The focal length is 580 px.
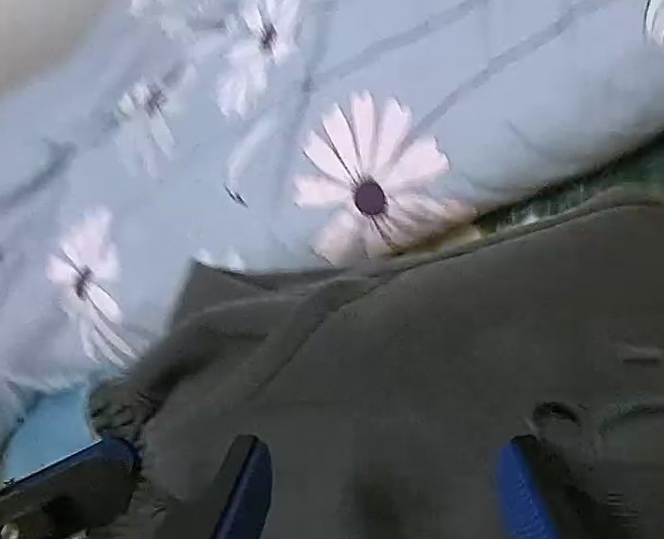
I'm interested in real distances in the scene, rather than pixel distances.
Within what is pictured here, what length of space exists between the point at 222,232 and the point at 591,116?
32.6cm

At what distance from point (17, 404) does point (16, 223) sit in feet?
1.079

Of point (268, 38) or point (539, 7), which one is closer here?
point (539, 7)

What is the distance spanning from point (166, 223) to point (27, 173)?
570 millimetres

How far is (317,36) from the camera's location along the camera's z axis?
1.674ft

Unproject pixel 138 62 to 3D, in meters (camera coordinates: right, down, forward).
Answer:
(-0.318, -0.337, 0.862)

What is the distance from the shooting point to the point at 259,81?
55.5 cm

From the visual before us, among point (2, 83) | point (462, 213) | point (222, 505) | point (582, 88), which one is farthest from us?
point (2, 83)

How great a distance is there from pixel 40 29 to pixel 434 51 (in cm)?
138.9

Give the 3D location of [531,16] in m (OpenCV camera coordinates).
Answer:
(0.130, -0.172, 0.345)

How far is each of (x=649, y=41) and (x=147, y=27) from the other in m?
0.851

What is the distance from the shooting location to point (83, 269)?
0.696 metres

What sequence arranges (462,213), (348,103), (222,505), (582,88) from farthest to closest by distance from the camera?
(348,103), (462,213), (582,88), (222,505)

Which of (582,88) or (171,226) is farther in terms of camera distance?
(171,226)

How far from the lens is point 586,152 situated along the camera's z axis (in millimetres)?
317

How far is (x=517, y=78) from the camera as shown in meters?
0.341

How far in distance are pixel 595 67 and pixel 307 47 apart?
29.0cm

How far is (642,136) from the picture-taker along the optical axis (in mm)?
303

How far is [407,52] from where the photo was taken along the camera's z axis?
42.0 centimetres

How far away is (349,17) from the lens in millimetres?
487

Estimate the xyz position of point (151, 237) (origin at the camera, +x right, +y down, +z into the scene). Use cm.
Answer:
(-19.4, -3.5, 60.1)

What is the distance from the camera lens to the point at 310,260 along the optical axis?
1.398 feet

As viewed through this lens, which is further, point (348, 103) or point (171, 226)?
point (171, 226)
